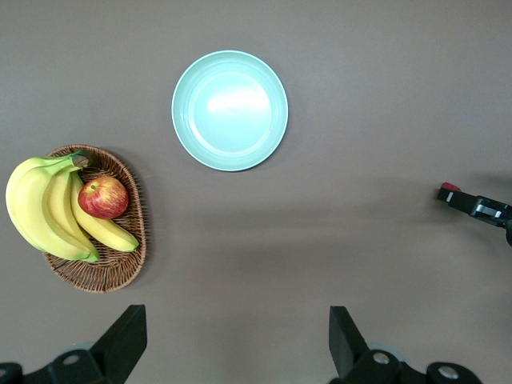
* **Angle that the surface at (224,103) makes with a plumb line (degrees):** 89
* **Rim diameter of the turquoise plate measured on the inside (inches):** 7
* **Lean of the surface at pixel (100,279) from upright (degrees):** 62
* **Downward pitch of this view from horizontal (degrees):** 80
